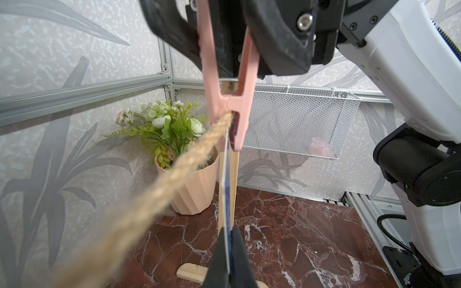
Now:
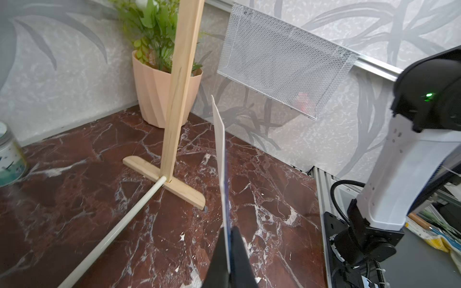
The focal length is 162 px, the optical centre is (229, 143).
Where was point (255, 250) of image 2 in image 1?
out of view
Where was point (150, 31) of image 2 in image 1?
[168, 138]
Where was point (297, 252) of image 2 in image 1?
out of view
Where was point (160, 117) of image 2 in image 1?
[191, 204]
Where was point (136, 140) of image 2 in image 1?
[177, 240]
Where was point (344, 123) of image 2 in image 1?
[360, 146]
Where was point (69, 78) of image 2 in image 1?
[106, 208]
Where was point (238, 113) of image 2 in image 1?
[256, 165]
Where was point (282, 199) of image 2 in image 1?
[336, 249]
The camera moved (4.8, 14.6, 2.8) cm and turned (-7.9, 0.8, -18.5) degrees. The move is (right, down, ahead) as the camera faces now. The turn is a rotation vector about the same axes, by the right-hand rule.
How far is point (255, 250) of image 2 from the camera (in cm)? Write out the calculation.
Match in image 1: out of view, so can't triangulate
Estimated depth ~ 34.5 cm
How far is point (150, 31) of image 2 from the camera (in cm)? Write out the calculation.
Match in image 1: (168, 138)
Lens distortion: small, but non-square pixels can throw off triangulation
Estimated depth ~ 42.0 cm
